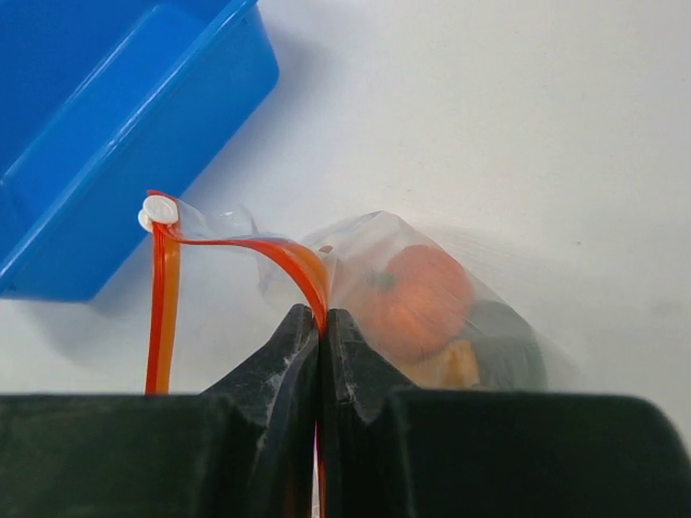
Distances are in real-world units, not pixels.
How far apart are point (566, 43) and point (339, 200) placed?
9.58 inches

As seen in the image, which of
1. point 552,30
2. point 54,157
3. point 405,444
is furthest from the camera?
point 54,157

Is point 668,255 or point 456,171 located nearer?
point 668,255

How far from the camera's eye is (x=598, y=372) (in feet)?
1.091

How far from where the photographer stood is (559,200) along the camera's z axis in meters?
0.376

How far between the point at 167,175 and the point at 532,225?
33.3cm

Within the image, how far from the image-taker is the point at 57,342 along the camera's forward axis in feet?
1.558

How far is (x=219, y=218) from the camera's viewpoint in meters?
0.463

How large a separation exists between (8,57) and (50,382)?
1.233 ft

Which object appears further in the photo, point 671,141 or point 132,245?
point 132,245

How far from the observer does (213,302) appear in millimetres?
435

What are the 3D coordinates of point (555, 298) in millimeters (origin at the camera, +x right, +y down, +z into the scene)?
(158, 30, 355)

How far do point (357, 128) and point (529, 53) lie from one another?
167mm

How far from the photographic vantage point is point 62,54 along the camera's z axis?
0.549 m

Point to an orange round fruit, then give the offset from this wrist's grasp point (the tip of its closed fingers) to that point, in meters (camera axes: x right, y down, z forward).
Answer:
(414, 297), offset (0.061, 0.012, 0.218)

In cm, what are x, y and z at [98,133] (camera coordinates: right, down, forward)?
(-29.9, -15.2, 54.9)

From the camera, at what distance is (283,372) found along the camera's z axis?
8.8 centimetres

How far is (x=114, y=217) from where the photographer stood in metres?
0.424
